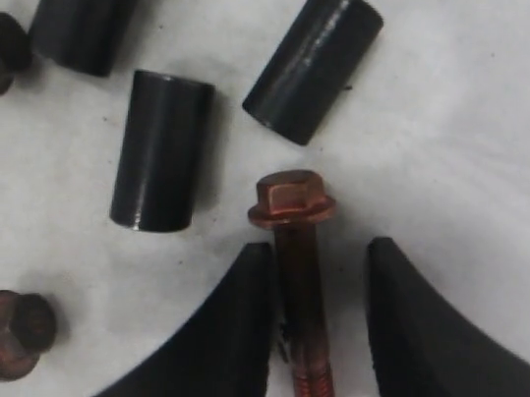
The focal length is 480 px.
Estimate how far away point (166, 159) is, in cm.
10.0
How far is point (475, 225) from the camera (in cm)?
12.1
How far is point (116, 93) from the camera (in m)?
0.11
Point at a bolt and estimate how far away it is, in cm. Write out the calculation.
Location: (27, 317)
Edges: (28, 294), (28, 373)
Size in the image = 373 − 294 = 79 px
Actual size ≈ 1.8 cm
Distance = focal length × actual size ÷ size in the image = 480 × 1.8 ÷ 79 = 10.9 cm
